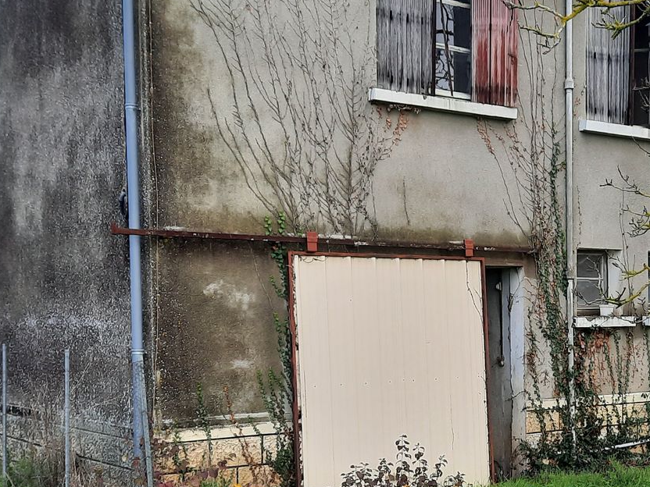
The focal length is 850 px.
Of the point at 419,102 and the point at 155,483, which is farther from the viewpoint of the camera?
the point at 419,102

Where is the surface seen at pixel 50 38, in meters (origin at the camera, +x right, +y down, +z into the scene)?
(-2.41, -1.81, 8.45)

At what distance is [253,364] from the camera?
696 centimetres

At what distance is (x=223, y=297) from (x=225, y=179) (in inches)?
36.9

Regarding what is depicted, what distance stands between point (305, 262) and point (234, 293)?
629 mm

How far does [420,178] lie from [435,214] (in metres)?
0.36

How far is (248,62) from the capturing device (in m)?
7.26

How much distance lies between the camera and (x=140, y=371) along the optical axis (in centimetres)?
653

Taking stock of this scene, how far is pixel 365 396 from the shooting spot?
7203 mm

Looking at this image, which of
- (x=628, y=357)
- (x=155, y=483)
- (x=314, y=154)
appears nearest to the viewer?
(x=155, y=483)

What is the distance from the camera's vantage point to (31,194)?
28.6 ft

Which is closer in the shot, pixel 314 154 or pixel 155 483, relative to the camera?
pixel 155 483

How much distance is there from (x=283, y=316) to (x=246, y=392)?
27.2 inches

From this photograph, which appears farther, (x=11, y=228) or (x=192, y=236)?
(x=11, y=228)

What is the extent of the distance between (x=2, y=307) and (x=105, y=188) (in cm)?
275

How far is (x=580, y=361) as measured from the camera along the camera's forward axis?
8527 mm

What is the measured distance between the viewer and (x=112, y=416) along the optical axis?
23.0ft

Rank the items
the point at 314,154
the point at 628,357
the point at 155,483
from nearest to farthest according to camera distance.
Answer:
1. the point at 155,483
2. the point at 314,154
3. the point at 628,357

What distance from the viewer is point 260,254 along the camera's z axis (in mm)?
7110

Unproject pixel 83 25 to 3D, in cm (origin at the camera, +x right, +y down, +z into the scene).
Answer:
(-195, -179, 778)

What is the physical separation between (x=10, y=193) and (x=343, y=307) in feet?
12.9

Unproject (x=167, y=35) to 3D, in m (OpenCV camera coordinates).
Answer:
(-1.15, -1.56, 6.98)

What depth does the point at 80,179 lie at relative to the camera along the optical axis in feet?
25.4
